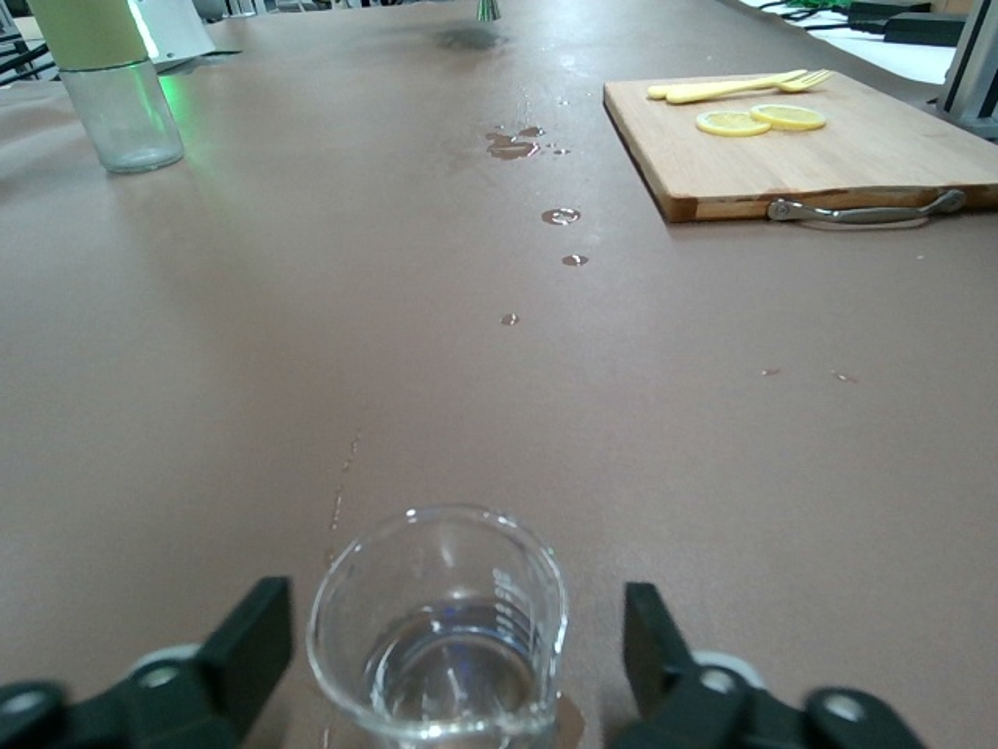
(1) sideways move needed to align with the cutting board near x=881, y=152?
Solution: 27.7 cm right
(2) What's the distance to the cutting board from the camera position?
Solution: about 41.5 cm
(3) Measure how far the cutting board sits above or below the gripper's centerline in the wrist view.
Solution: 18.6 cm up
